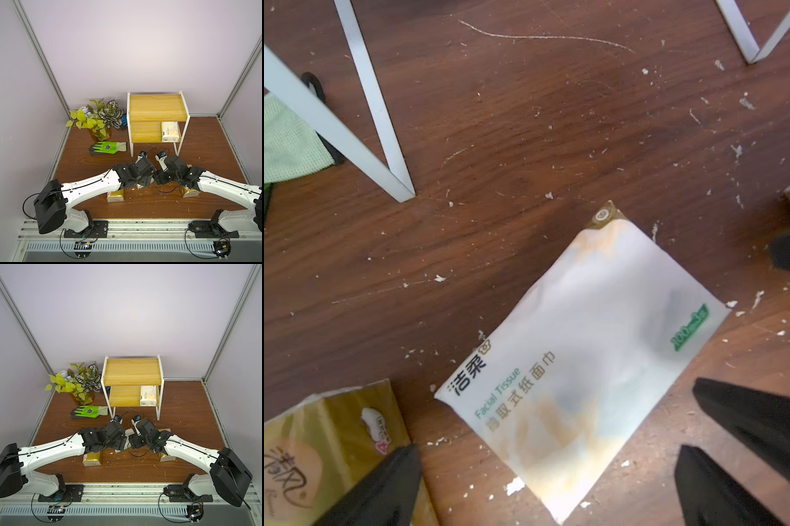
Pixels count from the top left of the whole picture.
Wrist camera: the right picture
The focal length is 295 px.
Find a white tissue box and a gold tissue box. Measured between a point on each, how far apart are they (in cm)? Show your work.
White tissue box: at (579, 360), depth ≈ 14.3 cm
Gold tissue box: at (270, 459), depth ≈ 12.0 cm
Offset across the image ≈ 13.3 cm
Depth offset = 14.3 - 12.0 = 2.3 cm
Straight-line distance = √(offset across the image² + depth offset²) = √(13.3² + 2.3²) = 13.5 cm
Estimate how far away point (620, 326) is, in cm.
14.8
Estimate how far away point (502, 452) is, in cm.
13.6
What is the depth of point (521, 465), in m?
0.136
